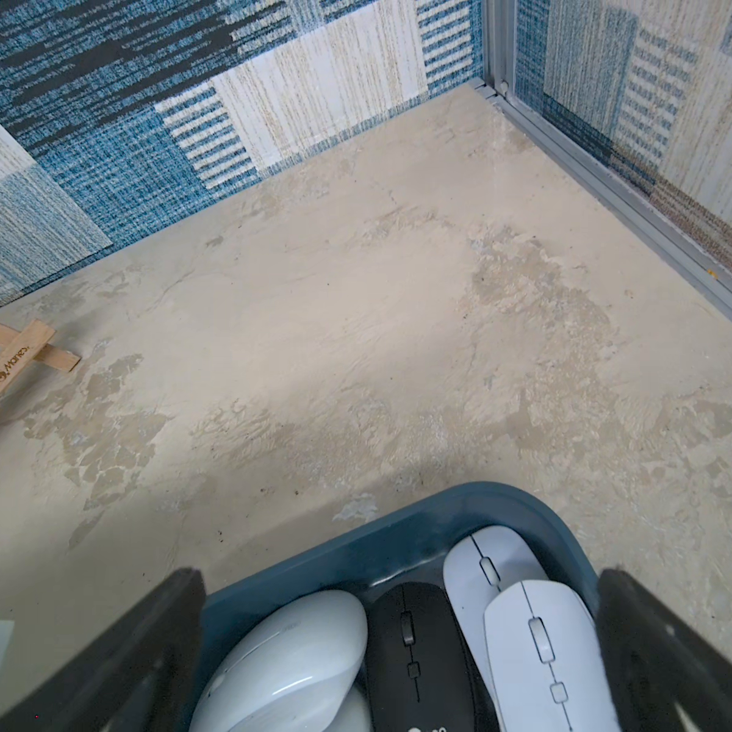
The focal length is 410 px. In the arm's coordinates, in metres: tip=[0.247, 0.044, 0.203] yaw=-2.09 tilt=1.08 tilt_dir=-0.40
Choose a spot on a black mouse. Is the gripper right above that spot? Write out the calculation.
Black mouse: pixel (412, 646)
Spot straight below the gripper: (464, 638)
Gap right in the image ~ -0.030 m
Gap up in the image ~ -0.003 m
Image right, in the arm's axes = (cos(yaw), sin(yaw)) = (cos(-2.09), sin(-2.09)) = (-0.496, -0.868)
Image up, in the arm's axes = (-sin(yaw), cos(yaw)) = (0.868, -0.496)
Move = gap right * image right + gap up * image up = -0.030 * (-0.496, -0.868) + (-0.003) * (0.868, -0.496) = (0.012, 0.028) m
New position = tip + move = (0.247, 0.044) + (0.012, 0.028) = (0.259, 0.072) m
Length of the move = sqrt(0.012**2 + 0.028**2) = 0.030 m
Lined up (within 0.02 m)? 0.030 >= 0.02, so no
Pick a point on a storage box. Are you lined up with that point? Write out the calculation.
Storage box: pixel (394, 546)
Spot straight below the gripper: (464, 638)
Gap right in the image ~ -0.038 m
Gap up in the image ~ 0.045 m
Image right, in the arm's axes = (cos(yaw), sin(yaw)) = (cos(-2.09), sin(-2.09)) = (-0.496, -0.868)
Image up, in the arm's axes = (-sin(yaw), cos(yaw)) = (0.868, -0.496)
Move = gap right * image right + gap up * image up = -0.038 * (-0.496, -0.868) + 0.045 * (0.868, -0.496) = (0.058, 0.011) m
New position = tip + move = (0.247, 0.044) + (0.058, 0.011) = (0.305, 0.055) m
Length of the move = sqrt(0.058**2 + 0.011**2) = 0.059 m
Lined up (within 0.02 m)? 0.059 >= 0.02, so no
